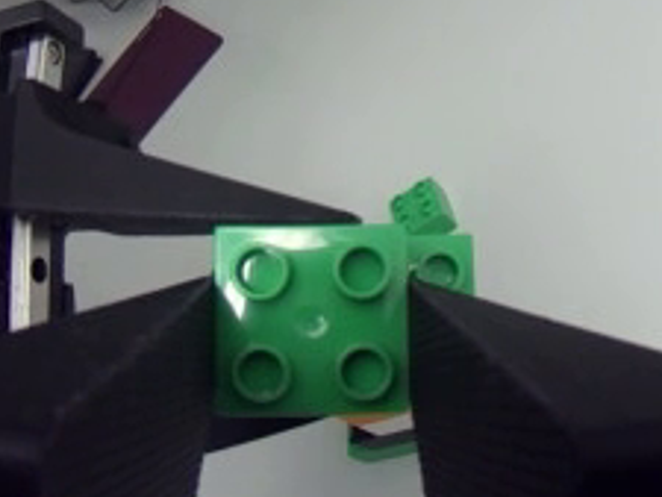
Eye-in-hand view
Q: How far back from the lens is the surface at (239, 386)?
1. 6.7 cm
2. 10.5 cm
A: 2.
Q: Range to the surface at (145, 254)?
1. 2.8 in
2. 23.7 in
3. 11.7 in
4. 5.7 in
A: 2.
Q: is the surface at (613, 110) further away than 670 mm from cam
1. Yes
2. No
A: 2.
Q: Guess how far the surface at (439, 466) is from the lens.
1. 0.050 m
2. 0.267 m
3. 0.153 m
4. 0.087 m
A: 4.
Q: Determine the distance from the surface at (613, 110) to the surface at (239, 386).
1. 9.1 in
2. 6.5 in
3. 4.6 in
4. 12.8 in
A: 4.
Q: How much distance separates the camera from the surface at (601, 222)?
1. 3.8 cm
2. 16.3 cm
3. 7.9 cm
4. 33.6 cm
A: 4.
